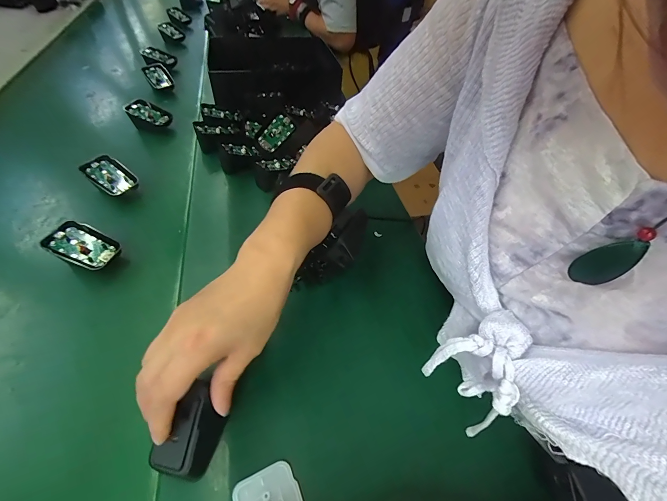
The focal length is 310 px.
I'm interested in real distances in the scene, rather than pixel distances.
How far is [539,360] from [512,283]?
0.05 meters

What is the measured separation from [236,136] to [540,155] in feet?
1.41

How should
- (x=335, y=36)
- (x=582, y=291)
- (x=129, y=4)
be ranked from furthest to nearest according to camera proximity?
(x=129, y=4) → (x=335, y=36) → (x=582, y=291)

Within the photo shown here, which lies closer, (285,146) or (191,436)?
(191,436)

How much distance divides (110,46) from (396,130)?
0.99 m

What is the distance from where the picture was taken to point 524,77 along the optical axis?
0.17 meters

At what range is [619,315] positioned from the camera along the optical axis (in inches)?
5.66

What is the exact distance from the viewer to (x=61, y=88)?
2.268ft

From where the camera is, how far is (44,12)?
34.67 inches

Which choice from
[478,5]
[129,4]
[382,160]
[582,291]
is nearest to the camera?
[582,291]

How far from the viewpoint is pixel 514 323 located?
7.06 inches

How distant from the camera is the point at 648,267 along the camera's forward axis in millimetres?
143

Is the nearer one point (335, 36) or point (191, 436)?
point (191, 436)

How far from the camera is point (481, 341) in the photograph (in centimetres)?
18.1

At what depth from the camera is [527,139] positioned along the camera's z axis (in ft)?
0.59

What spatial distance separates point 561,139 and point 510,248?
6.3cm

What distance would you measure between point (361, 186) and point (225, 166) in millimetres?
223

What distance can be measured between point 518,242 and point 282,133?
1.301ft

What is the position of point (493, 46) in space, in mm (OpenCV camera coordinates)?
(95, -122, 187)

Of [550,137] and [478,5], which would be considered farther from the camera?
[478,5]

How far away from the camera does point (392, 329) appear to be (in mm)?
316

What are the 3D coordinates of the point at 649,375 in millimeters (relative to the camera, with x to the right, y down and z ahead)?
(132, 52, 131)

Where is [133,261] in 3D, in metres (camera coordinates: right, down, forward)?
(-0.244, 0.013, 0.383)
